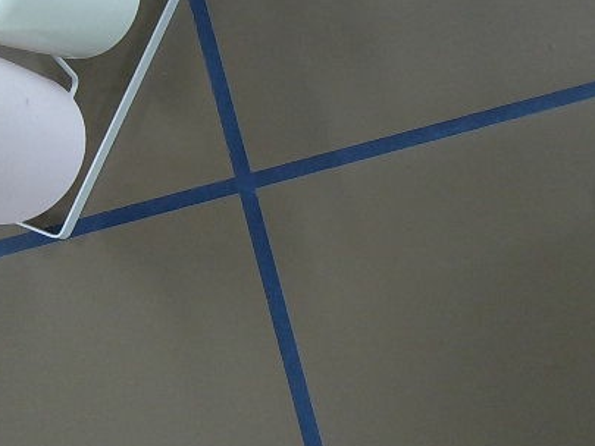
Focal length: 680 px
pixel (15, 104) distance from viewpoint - 27.8 centimetres
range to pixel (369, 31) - 41.8 centimetres
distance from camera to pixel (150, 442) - 40.2 centimetres
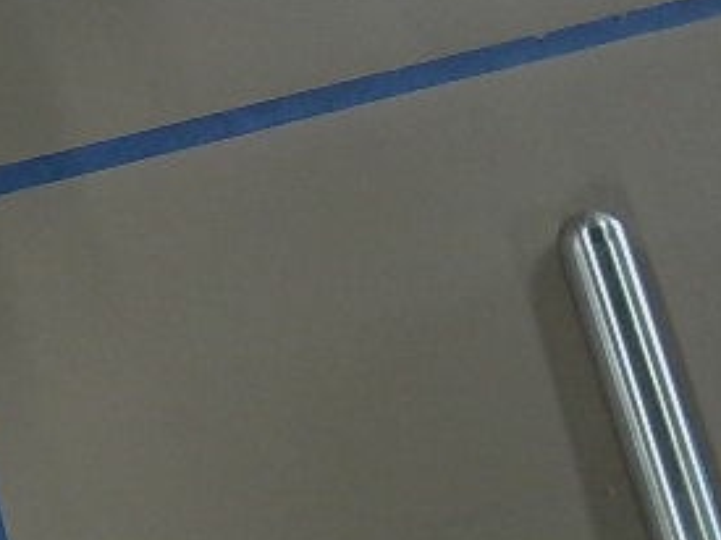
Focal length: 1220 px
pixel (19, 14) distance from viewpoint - 41.3 centimetres
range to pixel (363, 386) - 42.4 centimetres
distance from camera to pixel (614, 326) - 43.3 centimetres
